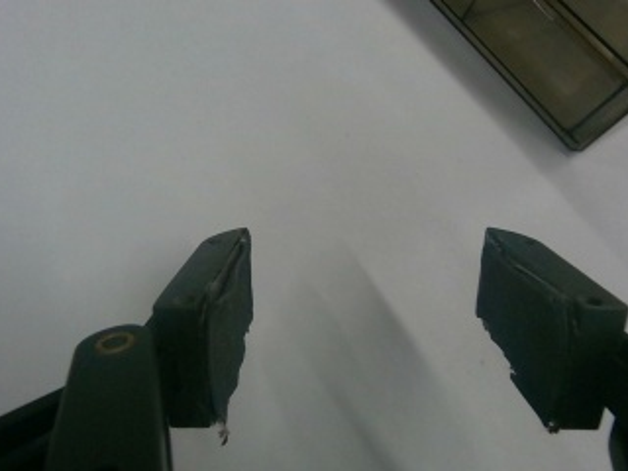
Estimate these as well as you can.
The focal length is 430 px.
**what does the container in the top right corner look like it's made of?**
It looks like clear, smoky-tinted plastic or glass.

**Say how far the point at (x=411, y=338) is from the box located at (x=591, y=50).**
12.9 centimeters

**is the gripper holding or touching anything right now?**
No, nothing between the fingers.

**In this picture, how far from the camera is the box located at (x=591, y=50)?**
15.7 centimeters

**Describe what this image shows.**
Two dark, worn gripper fingers are open above a plain pale surface, with part of a see-through box-like container at the top right.

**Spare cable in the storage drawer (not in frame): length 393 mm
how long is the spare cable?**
393 mm

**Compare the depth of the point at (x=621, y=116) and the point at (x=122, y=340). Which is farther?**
The point at (x=621, y=116)

